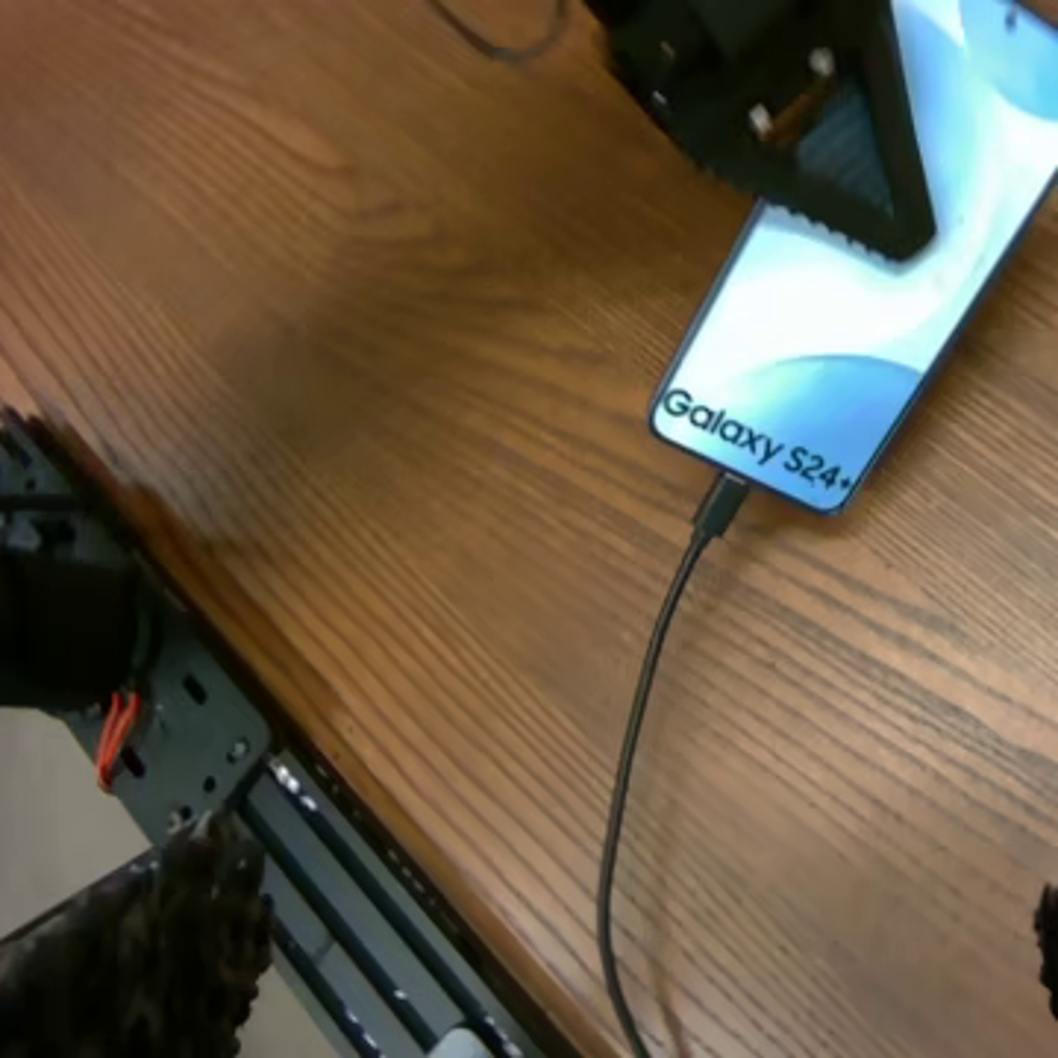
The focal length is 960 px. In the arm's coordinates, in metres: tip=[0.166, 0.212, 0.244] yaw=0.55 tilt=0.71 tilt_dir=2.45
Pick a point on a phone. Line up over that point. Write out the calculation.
Phone: at (830, 321)
Going straight down, the gripper lands at: (870, 790)
Error right in the image ≈ -0.001 m
Error up in the image ≈ 0.140 m
Image right, in the arm's axes = (cos(yaw), sin(yaw)) = (cos(0.55), sin(0.55)) = (0.853, 0.523)
Image up, in the arm's axes = (-sin(yaw), cos(yaw)) = (-0.523, 0.853)
Move = error right · image right + error up · image up = -0.001 · (0.853, 0.523) + 0.140 · (-0.523, 0.853) = (-0.074, 0.119) m
Goal = tip + move = (0.166, 0.212) + (-0.074, 0.119) = (0.092, 0.331) m
Length of the move = √((-0.074)² + 0.119²) = 0.140 m
Lined up before the move (within 0.02 m)? 0.140 ≥ 0.02, so no
